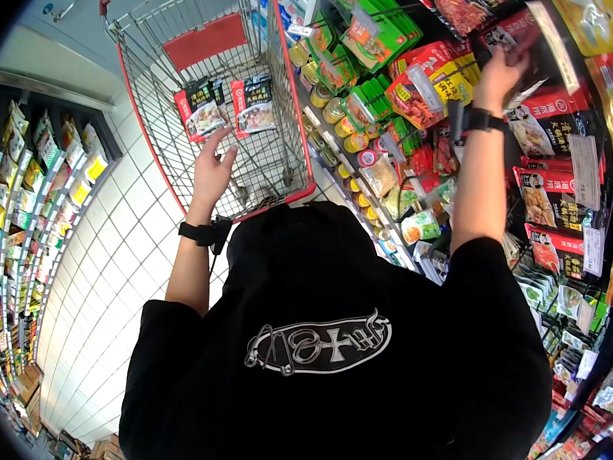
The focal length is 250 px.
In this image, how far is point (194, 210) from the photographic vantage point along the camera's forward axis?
379mm

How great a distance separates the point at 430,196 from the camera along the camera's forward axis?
101.7 cm

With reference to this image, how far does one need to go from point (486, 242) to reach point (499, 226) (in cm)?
3.8

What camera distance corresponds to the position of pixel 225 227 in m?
0.435

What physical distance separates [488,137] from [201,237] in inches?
18.79

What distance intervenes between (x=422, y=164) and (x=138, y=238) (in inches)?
63.92

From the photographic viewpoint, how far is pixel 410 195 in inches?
38.81

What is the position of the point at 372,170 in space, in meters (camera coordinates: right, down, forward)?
(0.276, -0.252, 0.994)

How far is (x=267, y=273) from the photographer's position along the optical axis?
0.320 meters

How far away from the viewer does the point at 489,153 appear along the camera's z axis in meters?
0.277

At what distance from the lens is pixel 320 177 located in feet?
4.774

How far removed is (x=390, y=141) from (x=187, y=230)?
59.1cm

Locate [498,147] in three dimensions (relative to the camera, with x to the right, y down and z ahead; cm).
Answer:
(28.4, -12.6, 27.0)

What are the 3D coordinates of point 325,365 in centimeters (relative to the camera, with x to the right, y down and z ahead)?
(1.4, 11.7, 18.9)

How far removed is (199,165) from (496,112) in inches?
19.27

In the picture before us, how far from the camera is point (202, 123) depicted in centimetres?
79.0

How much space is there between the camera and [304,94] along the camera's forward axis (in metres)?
0.913
